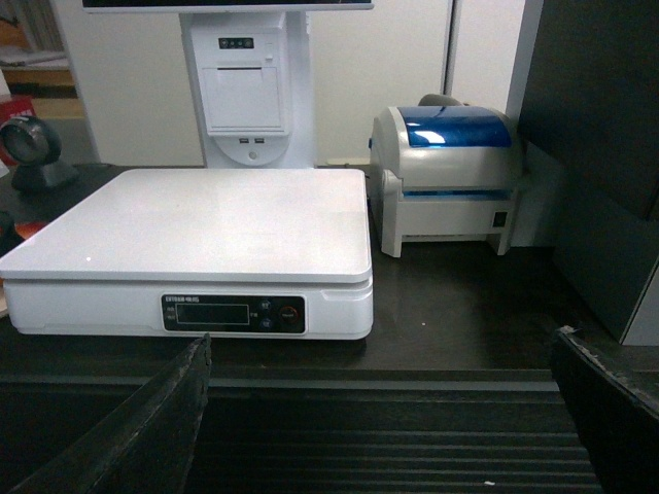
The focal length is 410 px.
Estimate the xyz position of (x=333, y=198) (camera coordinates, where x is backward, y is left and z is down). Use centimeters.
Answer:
(-52.6, 0.6, -7.3)

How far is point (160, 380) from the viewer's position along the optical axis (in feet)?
0.273

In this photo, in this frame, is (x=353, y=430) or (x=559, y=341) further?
(x=353, y=430)

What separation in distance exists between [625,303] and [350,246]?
0.268m

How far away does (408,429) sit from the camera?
42.0 cm

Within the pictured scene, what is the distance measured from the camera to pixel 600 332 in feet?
1.381

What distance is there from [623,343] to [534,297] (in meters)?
0.096

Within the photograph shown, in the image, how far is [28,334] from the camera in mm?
424

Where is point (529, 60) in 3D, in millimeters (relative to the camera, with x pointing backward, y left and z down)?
(-479, -221, -227)

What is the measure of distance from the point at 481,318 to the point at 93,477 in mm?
431

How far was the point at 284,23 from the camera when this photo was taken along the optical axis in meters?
0.568

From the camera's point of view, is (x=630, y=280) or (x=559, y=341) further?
(x=630, y=280)

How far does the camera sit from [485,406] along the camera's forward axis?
404 mm

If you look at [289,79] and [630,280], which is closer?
[630,280]

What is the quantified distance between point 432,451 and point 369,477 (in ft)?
0.256

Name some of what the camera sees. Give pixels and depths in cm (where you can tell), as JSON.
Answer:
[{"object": "black scanner", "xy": [30, 149], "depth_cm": 75.9}, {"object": "scale", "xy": [207, 220]}]

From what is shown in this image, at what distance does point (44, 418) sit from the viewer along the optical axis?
41.0 cm

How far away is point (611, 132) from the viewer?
326mm
